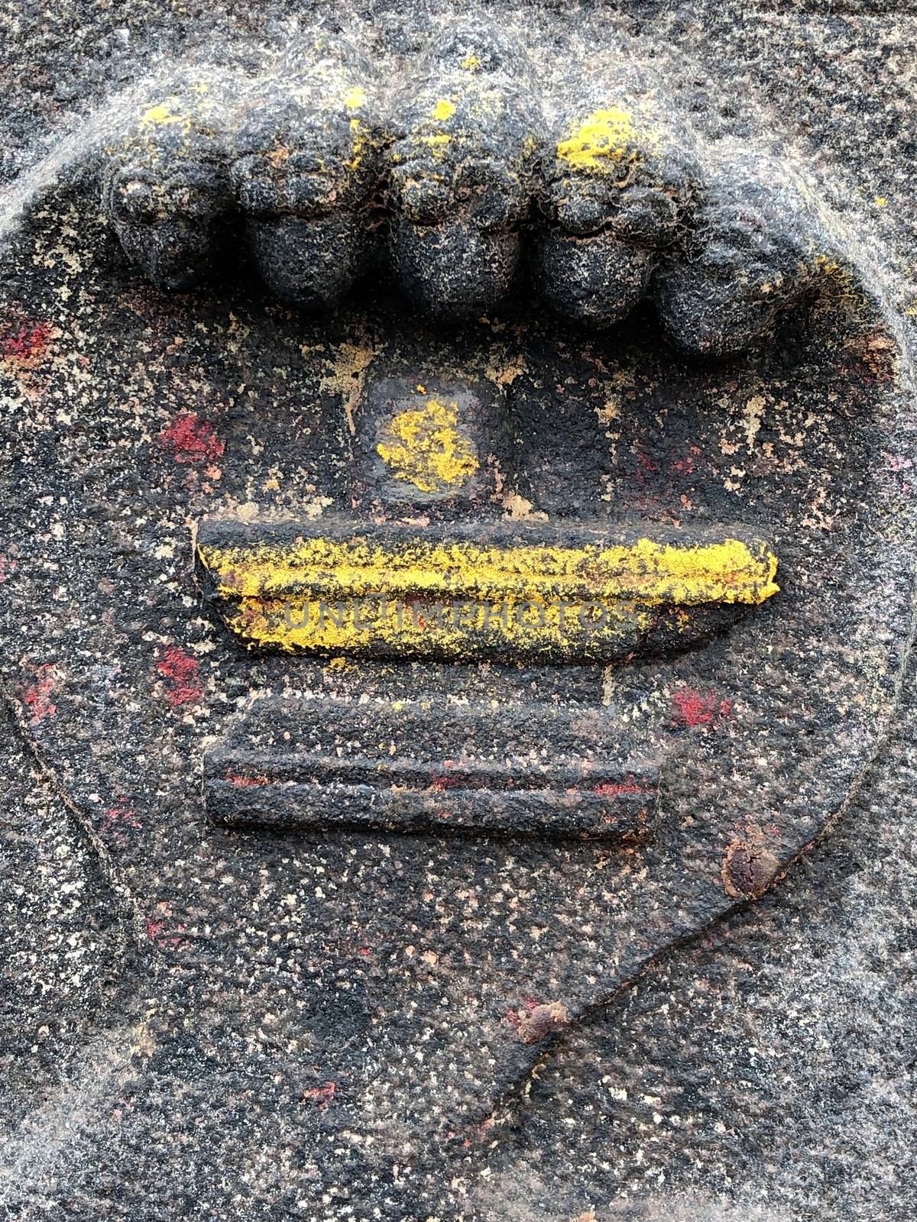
> the depth at the carved rectangular block near column 432, row 770?
0.517 m
